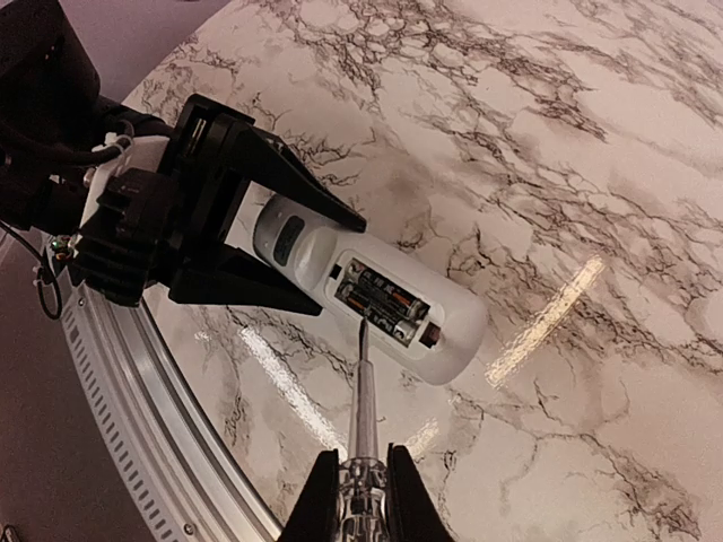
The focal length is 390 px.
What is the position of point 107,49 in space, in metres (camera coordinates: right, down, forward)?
(-0.376, -0.336, 0.449)

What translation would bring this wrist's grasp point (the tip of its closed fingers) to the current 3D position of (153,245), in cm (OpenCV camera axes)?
(-5.8, -5.8, 0.5)

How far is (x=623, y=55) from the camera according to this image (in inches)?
10.53

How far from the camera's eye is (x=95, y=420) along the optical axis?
12.60 inches

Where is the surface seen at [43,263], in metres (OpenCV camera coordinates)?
(-0.433, -0.007, 0.426)

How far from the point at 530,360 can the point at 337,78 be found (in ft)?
0.999

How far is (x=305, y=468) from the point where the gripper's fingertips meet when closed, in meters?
0.183

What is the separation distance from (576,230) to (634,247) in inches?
1.81

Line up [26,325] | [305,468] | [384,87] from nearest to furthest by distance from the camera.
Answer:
[305,468] < [384,87] < [26,325]

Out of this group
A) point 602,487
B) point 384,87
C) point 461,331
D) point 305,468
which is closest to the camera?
point 461,331

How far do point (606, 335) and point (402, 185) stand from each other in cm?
18.4

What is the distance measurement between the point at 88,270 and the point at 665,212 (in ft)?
1.104

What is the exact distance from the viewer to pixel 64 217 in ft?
1.251

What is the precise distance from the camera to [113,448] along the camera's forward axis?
0.997 ft

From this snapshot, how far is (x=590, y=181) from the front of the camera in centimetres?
24.9

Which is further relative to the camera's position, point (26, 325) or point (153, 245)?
point (26, 325)

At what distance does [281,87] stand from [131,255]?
1.086 feet

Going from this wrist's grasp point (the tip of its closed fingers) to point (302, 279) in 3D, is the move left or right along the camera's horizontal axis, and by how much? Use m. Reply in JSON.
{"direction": "left", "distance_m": 0.028}

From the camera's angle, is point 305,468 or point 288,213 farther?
point 305,468

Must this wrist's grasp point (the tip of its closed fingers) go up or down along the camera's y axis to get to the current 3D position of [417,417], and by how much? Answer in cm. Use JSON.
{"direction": "down", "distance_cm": 4.6}

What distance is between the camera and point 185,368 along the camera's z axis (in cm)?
30.4

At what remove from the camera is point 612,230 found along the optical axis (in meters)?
0.233

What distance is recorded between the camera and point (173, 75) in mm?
457

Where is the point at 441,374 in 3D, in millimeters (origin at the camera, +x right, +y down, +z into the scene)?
(39, 46, 164)

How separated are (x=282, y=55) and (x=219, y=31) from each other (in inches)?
6.30

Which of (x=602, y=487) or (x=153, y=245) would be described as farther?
(x=602, y=487)

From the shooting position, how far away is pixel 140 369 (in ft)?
1.048
